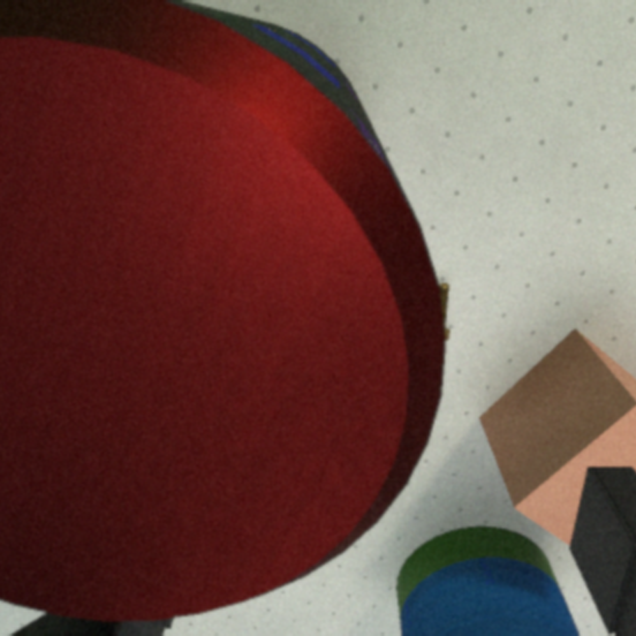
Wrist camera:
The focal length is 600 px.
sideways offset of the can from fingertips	left 0.029 m
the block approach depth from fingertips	0.038 m
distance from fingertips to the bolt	0.077 m
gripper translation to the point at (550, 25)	right 0.044 m, up 0.087 m, forward 0.076 m
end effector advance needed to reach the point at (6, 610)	0.077 m
